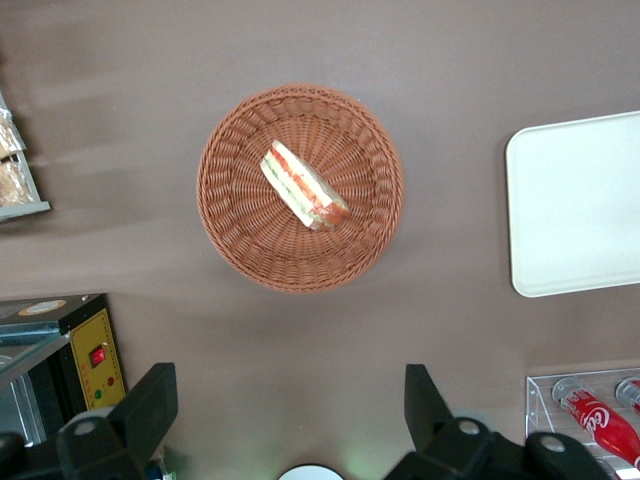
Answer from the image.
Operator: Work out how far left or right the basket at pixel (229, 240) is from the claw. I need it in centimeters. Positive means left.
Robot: 12.5
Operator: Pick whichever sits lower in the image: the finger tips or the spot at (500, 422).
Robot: the spot at (500, 422)
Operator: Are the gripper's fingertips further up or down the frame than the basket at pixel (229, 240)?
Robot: down
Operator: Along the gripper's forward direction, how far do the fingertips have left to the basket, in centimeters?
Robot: 42.3
